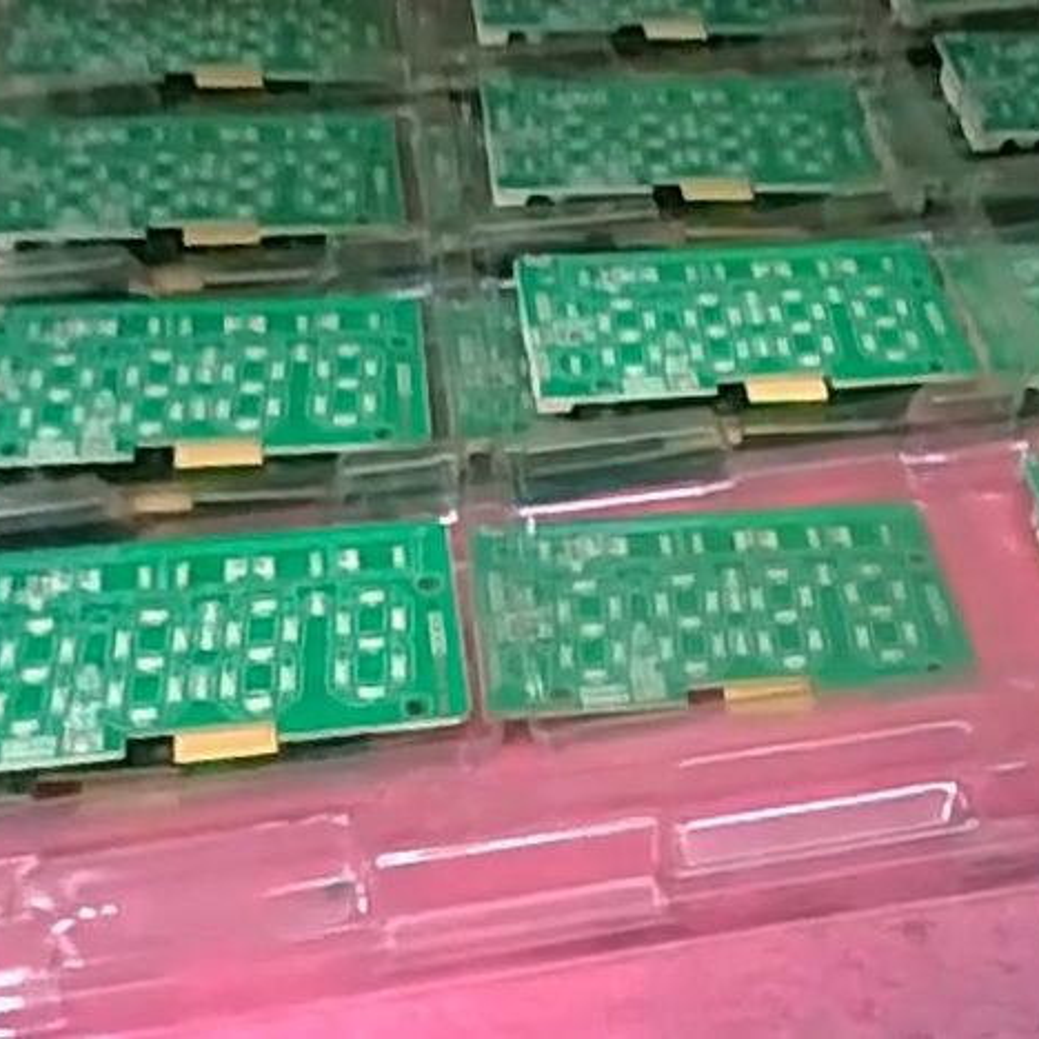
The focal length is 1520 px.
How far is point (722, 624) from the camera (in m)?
0.294
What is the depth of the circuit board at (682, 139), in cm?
37.7
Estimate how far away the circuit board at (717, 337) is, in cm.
33.4
